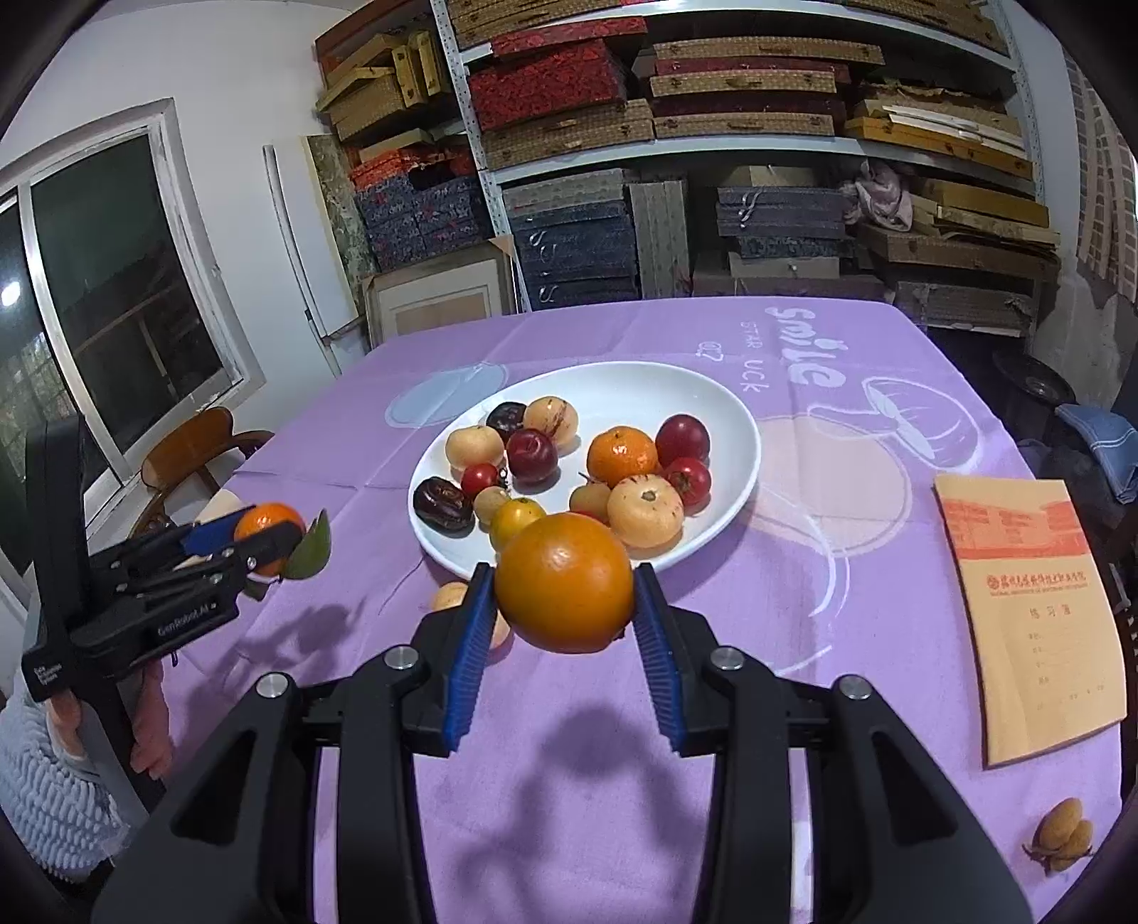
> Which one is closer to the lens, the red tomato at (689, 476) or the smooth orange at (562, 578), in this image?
smooth orange
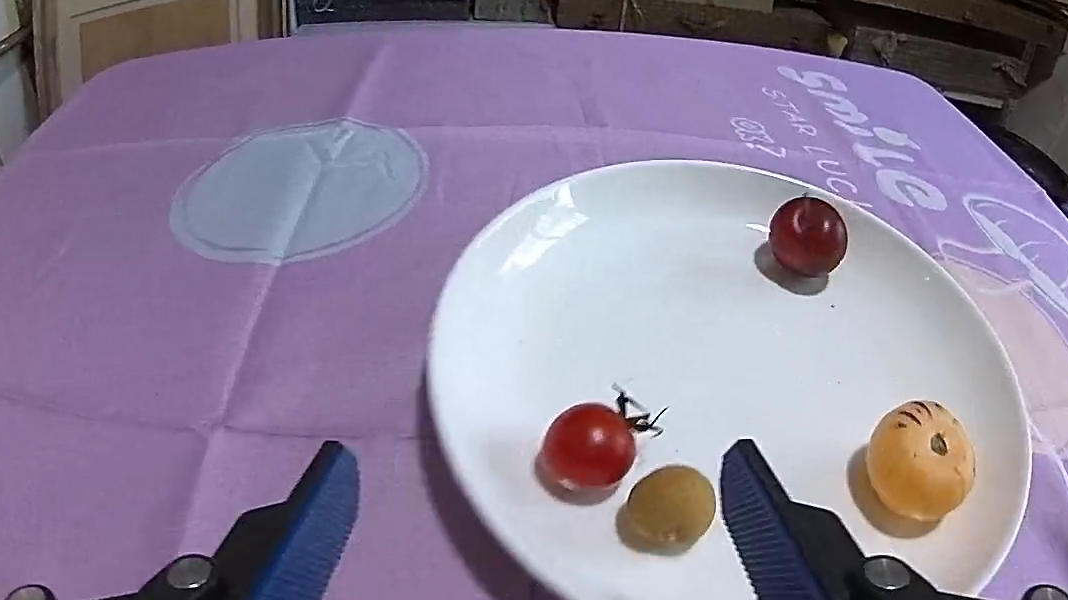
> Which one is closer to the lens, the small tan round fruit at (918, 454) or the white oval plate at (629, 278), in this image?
small tan round fruit
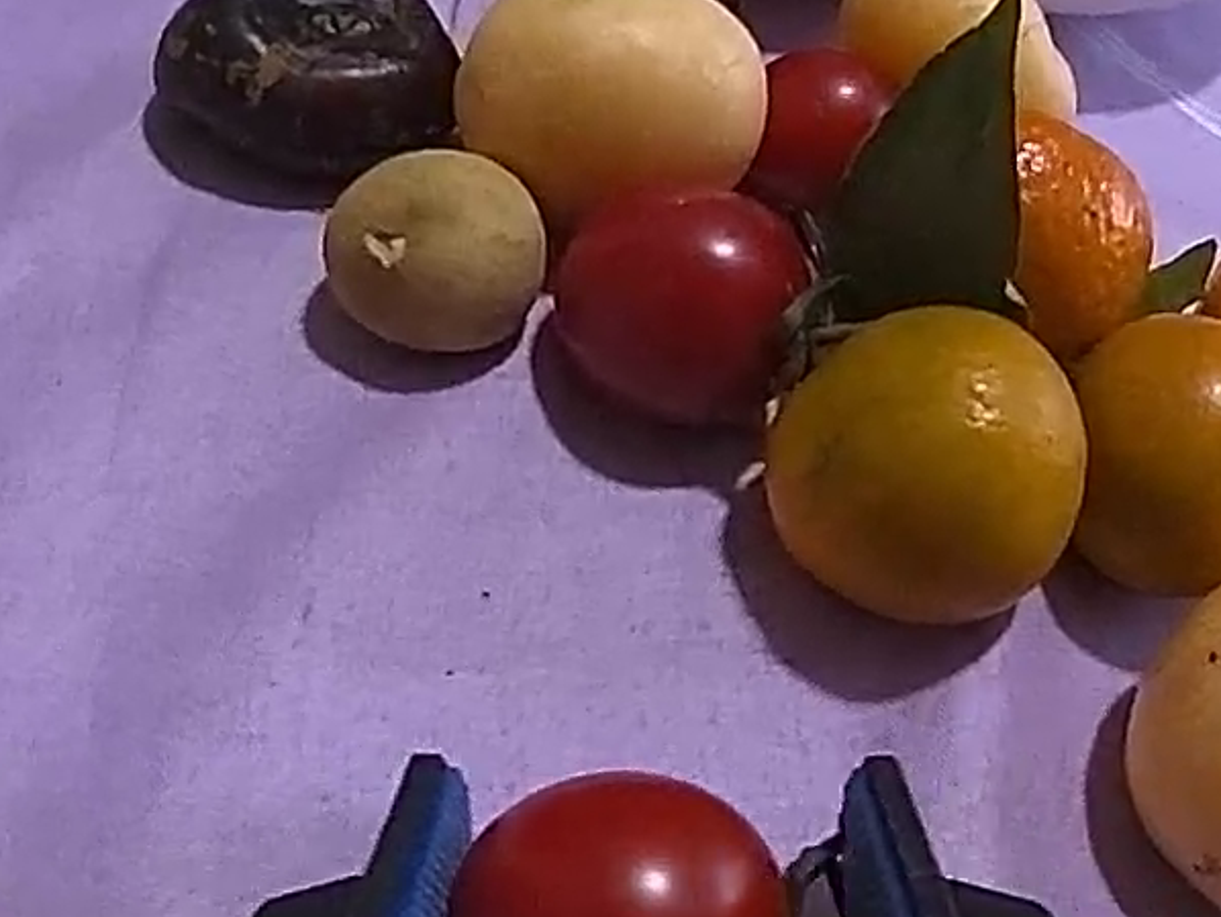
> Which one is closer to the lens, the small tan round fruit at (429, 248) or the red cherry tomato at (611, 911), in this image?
red cherry tomato
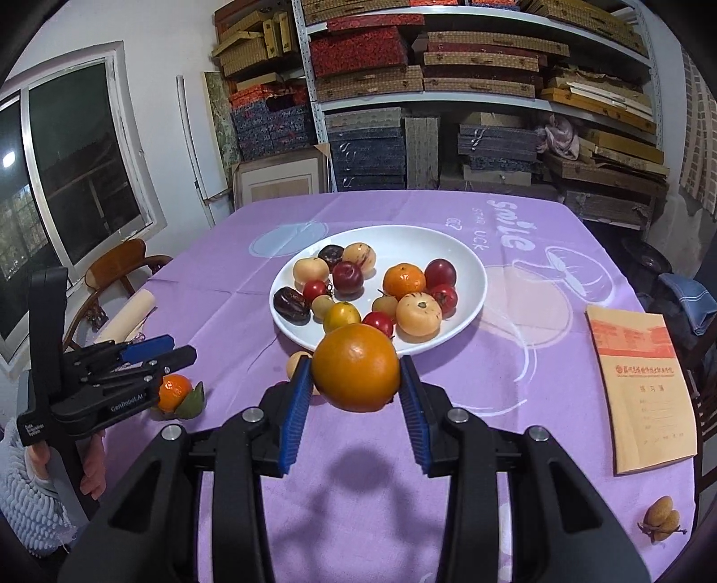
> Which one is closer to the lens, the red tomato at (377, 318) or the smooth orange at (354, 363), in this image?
smooth orange
